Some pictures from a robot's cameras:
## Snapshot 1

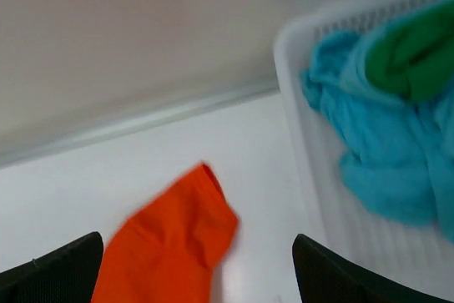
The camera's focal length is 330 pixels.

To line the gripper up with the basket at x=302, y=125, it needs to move 11 cm to the right.
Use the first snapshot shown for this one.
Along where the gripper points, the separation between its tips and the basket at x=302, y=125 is 23 cm.
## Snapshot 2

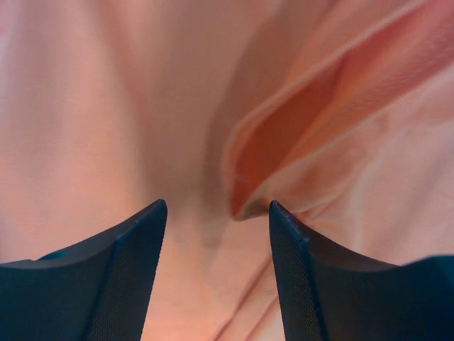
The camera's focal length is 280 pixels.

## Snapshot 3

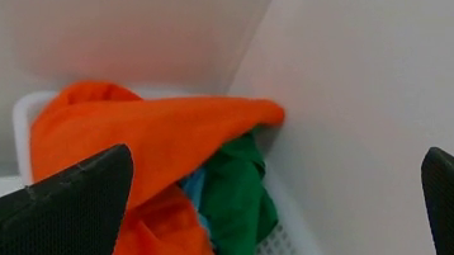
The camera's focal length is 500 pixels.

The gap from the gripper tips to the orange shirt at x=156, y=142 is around 36 cm.
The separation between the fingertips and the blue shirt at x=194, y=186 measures 43 cm.
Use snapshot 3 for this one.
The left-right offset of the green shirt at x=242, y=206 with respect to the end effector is 5 cm to the left.
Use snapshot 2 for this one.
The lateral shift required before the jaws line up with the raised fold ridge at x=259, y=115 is 2 cm to the right.
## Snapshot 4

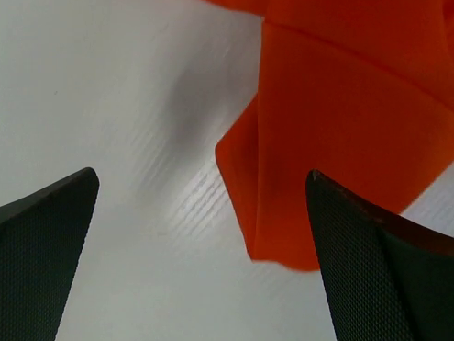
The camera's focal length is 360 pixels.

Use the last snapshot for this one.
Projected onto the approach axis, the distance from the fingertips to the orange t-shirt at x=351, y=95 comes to 3 cm.
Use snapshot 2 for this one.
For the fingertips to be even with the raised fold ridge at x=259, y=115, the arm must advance 4 cm.
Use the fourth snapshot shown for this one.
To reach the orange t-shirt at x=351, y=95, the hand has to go right.
